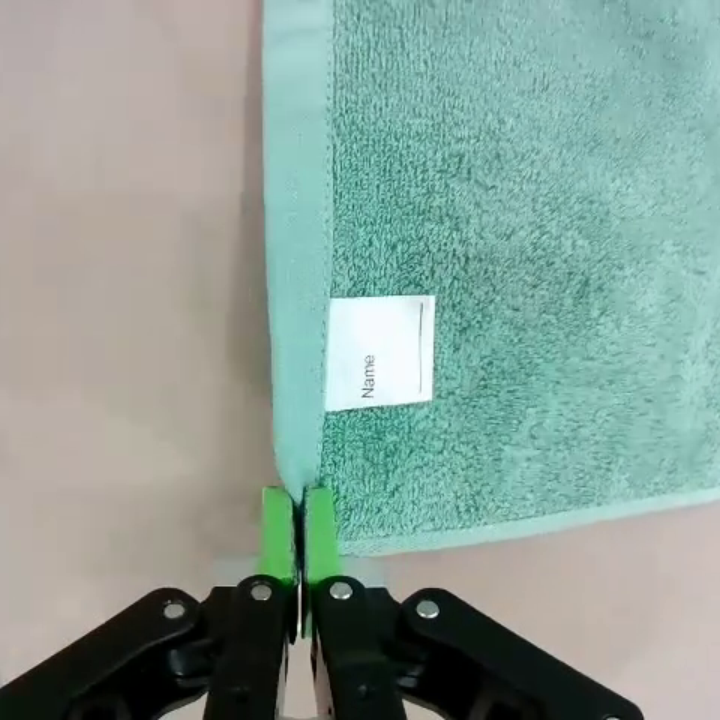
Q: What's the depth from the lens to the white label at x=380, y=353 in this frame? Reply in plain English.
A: The distance from the camera to the white label at x=380, y=353 is 6.0 in.
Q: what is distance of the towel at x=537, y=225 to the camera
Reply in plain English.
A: In camera coordinates, the towel at x=537, y=225 has a depth of 5.7 in.
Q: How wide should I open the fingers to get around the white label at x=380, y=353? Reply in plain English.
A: The white label at x=380, y=353 is roughly 1.2 in across.
